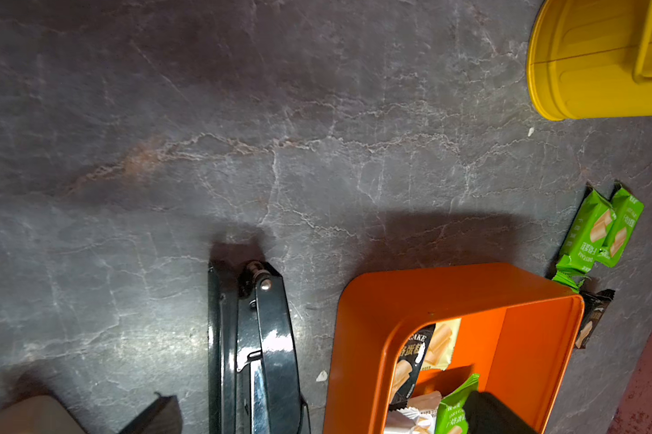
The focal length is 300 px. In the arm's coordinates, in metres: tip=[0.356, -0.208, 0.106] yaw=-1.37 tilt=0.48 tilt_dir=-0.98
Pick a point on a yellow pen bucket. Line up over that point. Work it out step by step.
Yellow pen bucket: at (645, 42)
Spot straight below the gripper: (267, 308)
Error right in the image ~ 0.198 m
Error up in the image ~ 0.123 m
Image right, in the arm's axes = (cos(yaw), sin(yaw)) = (cos(-1.37), sin(-1.37)) = (0.199, -0.980)
Image up, in the arm's axes = (-sin(yaw), cos(yaw)) = (0.980, 0.199)
Move = error right * image right + error up * image up = 0.198 * (0.199, -0.980) + 0.123 * (0.980, 0.199) = (0.160, -0.170) m
Target = tip + move = (0.356, -0.208) + (0.160, -0.170) = (0.516, -0.378) m
Distance to move = sqrt(0.160**2 + (-0.170)**2) = 0.233 m
Lined up before the move (within 0.02 m)? 0.233 >= 0.02, so no
